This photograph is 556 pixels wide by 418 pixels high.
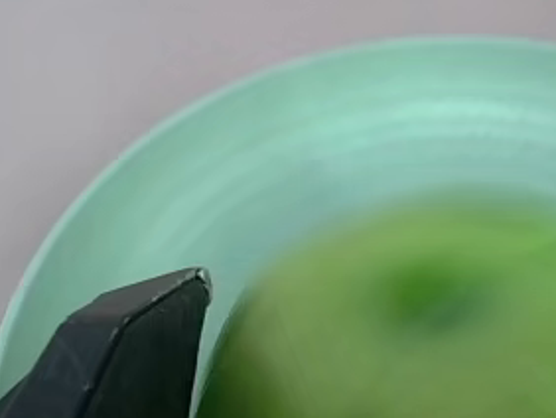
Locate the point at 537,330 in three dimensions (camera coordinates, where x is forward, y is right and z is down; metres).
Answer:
(0.086, 0.030, 0.014)

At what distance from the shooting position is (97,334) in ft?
0.259

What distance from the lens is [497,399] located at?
7.8cm

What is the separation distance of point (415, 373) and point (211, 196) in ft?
0.359

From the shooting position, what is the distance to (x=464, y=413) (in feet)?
0.253

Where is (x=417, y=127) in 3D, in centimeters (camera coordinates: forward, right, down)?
(20.1, 3.6, -2.1)

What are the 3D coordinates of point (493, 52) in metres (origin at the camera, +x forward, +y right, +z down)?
(0.200, 0.056, -0.041)

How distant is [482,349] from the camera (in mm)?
84

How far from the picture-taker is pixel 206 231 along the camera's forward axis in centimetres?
18.1

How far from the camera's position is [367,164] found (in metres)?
0.196

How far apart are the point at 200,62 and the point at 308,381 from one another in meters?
0.180

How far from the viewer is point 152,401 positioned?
0.083 m

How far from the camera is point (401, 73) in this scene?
20.4 centimetres

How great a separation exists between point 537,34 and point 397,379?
196mm

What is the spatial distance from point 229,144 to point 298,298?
0.331ft

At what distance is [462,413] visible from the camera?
7.7cm

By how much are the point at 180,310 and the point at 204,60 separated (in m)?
0.170
